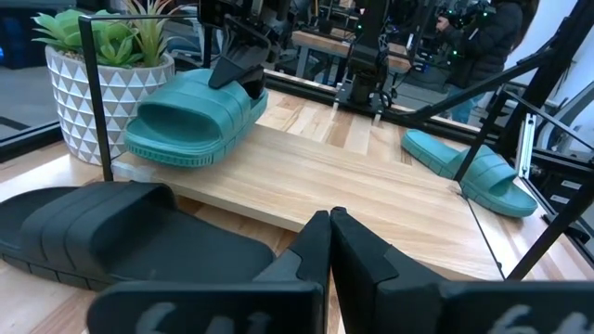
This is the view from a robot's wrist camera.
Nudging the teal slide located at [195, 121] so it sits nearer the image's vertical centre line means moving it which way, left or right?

Right

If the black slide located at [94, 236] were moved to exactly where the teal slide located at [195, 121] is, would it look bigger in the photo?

No

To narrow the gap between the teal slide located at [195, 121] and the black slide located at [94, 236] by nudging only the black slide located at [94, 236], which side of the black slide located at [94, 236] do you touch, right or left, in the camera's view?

Left

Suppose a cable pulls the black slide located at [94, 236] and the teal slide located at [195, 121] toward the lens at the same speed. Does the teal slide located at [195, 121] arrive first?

No

